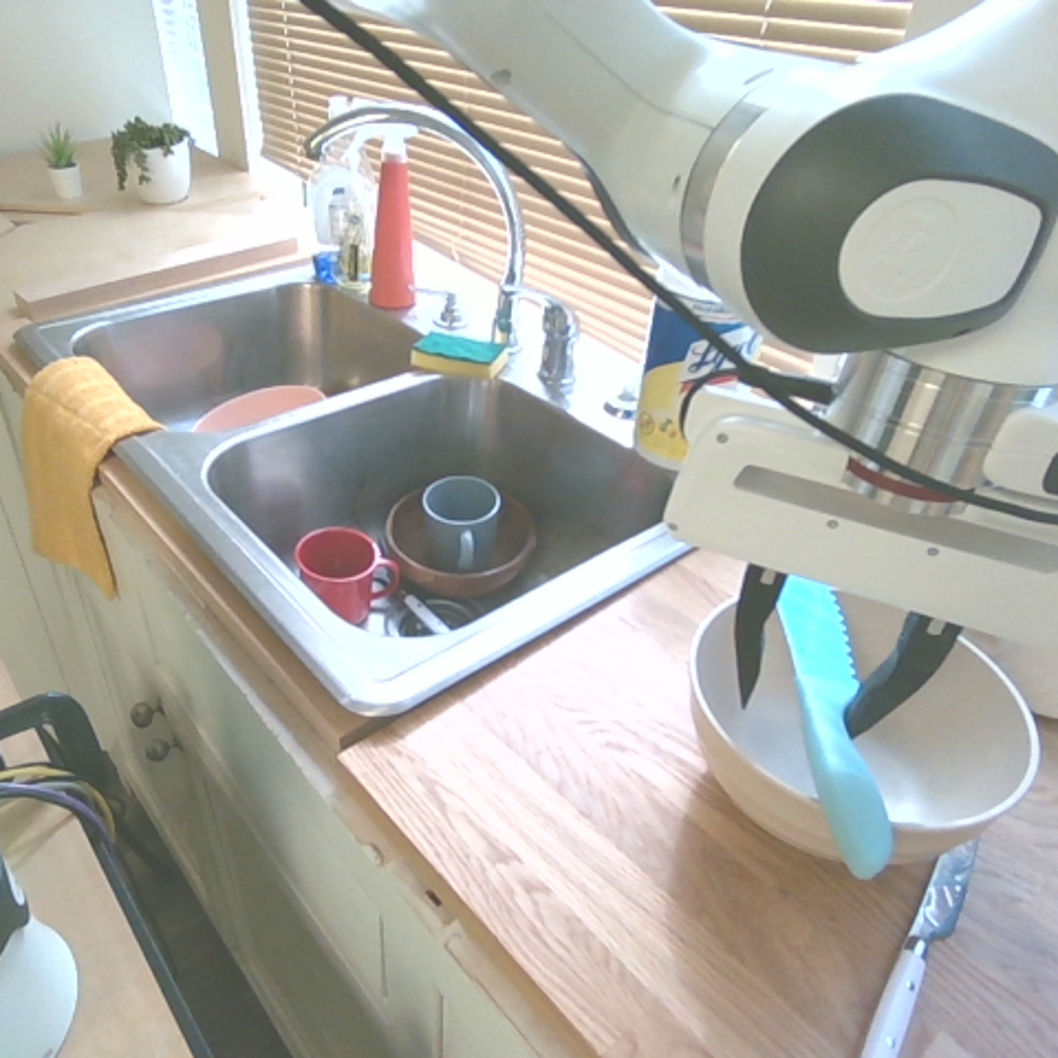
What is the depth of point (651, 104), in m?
0.357
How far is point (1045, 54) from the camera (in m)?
0.276
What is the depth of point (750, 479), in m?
0.417
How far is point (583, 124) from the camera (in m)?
0.364
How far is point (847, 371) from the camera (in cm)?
37.5
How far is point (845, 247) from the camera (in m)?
0.277
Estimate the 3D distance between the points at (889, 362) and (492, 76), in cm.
19.8
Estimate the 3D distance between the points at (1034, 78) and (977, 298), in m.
0.069
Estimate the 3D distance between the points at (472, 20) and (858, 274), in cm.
16.9
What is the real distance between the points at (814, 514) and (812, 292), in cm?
15.3
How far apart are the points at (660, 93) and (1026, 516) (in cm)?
23.6
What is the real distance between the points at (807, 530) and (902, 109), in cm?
20.1
